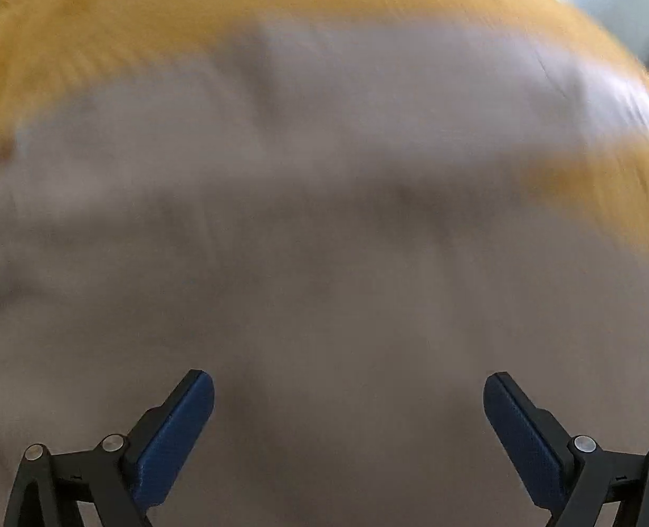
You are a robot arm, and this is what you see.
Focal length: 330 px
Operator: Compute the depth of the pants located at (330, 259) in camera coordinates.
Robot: Maybe 16.6 centimeters.
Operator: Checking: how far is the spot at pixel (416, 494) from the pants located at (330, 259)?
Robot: They're about 12.2 centimeters apart.
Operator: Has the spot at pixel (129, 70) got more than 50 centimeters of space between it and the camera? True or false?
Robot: false
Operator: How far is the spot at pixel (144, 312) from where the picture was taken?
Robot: Depth: 15.0 centimeters.
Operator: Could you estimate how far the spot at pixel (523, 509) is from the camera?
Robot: That's 10.6 centimeters.
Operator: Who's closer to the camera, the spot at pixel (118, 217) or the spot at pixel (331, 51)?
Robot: The spot at pixel (118, 217) is closest.
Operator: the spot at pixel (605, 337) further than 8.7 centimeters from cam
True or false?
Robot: true
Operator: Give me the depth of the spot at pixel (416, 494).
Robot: The camera is 11.6 centimeters from the spot at pixel (416, 494).
